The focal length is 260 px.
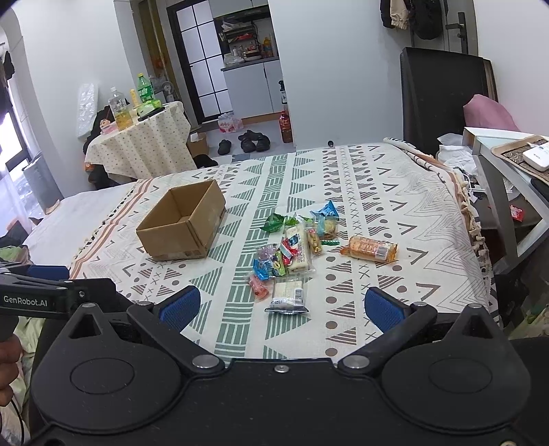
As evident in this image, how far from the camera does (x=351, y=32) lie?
4.141 feet

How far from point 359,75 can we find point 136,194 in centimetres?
151.7

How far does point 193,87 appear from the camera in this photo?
3.129m

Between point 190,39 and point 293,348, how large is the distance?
3.768 m

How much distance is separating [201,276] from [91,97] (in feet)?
6.582

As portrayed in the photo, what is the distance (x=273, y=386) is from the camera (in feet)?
0.158

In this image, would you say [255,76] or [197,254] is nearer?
[197,254]

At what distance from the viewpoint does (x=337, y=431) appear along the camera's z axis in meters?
0.035

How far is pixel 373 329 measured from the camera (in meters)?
0.349

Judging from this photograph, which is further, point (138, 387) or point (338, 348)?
point (338, 348)

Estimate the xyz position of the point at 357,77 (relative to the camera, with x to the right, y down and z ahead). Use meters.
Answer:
(0.510, -0.994, 1.463)

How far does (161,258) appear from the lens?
0.554 m

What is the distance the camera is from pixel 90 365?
0.139 ft

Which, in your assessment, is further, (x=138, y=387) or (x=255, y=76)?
(x=255, y=76)

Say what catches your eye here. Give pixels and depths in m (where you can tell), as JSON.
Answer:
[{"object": "grey metal-framed shelf", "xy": [508, 206]}, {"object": "white packet", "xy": [287, 296], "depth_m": 0.406}, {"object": "small orange-red packet", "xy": [258, 286], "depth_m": 0.434}, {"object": "green wrapper", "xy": [275, 222], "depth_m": 0.556}, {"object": "long pale bar", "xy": [298, 248], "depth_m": 0.478}]

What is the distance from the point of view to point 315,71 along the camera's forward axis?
58.36 inches

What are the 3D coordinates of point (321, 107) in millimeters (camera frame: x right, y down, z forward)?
(280, -823, 1646)

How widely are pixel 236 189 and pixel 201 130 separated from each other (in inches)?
109.75
